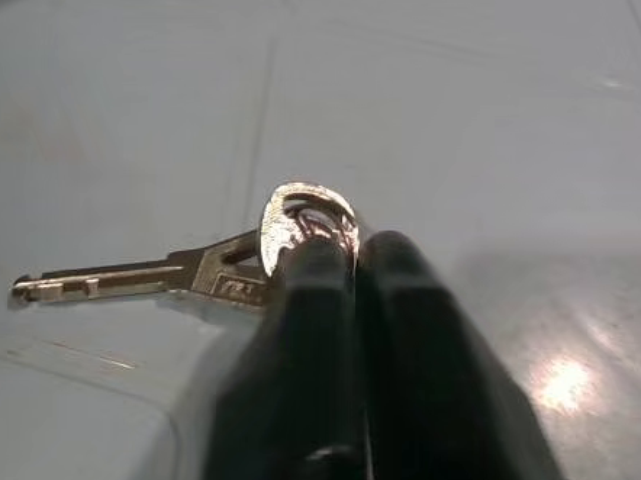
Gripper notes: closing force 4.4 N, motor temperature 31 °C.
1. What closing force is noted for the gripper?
The gripper's closing force is noted as 4.4 N.
2. For my depth test, please say which of point (551, 267) and point (354, 84) is the farther object.
point (354, 84)
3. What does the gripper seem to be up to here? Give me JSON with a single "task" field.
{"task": "gripping or picking up keys from a flat surface"}
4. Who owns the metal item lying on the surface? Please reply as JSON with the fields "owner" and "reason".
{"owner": null, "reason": "The photo doesn't show who it belongs to, so I can't tell."}
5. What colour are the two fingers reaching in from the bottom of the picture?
The two fingers are black.
6. Find the depth of the small silver key at pixel (171, 270).
10.9 cm
